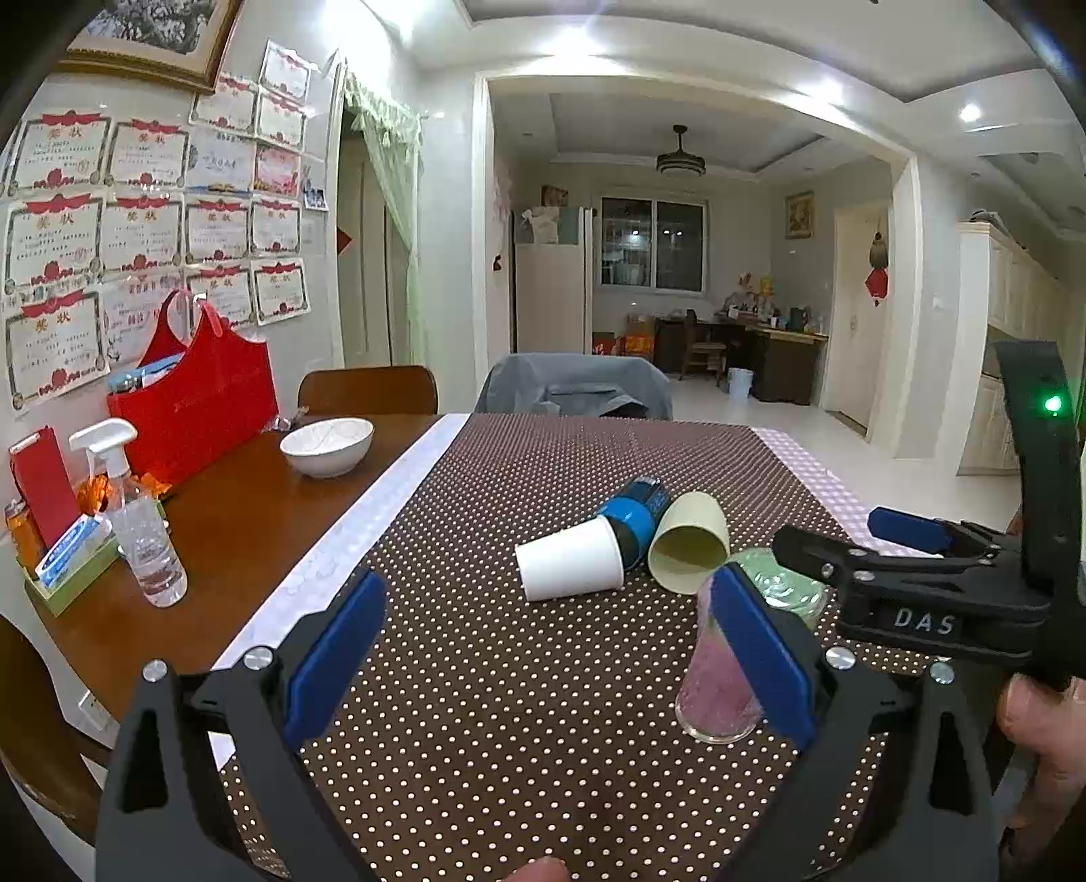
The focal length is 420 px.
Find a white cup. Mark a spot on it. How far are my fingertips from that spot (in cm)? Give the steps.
Where the fingertips would meet: at (544, 564), depth ≈ 13.1 cm
White cup: at (575, 562), depth ≈ 36.3 cm
Forward = object depth − fingertip depth = 36.3 − 13.1 = 23.2 cm
Right of the fingertips ≈ 2.6 cm
Down from the fingertips ≈ 6.0 cm
Distance = √(forward² + right² + down²) = √(23.2² + 2.6² + 6.0²) = 24.1 cm
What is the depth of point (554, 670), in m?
0.30
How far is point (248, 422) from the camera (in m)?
0.79
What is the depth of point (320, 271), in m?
1.31
